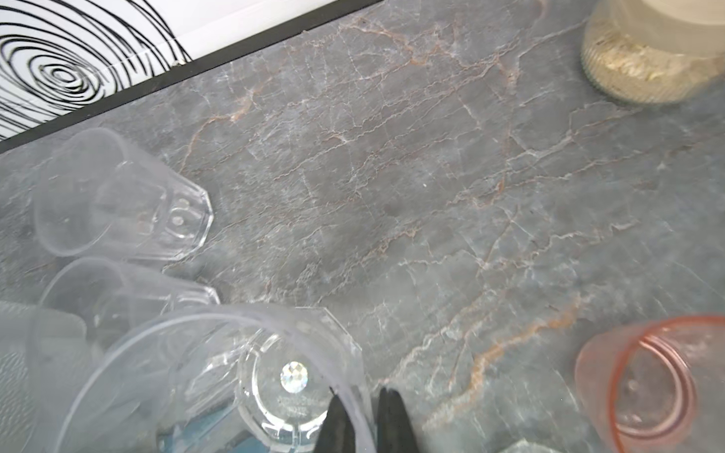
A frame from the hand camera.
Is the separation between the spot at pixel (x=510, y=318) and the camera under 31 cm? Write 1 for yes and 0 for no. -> 1
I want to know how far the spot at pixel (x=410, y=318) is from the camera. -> Approx. 23 cm.
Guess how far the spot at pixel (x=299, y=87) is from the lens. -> Approx. 30 cm.
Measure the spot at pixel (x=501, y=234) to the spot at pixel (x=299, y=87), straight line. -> Approx. 21 cm.
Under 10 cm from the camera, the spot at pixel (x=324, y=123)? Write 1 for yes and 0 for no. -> 0
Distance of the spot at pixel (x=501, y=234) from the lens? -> Approx. 23 cm.
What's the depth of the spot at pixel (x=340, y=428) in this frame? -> Approx. 8 cm.
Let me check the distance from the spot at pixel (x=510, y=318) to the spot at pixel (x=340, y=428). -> Approx. 17 cm.
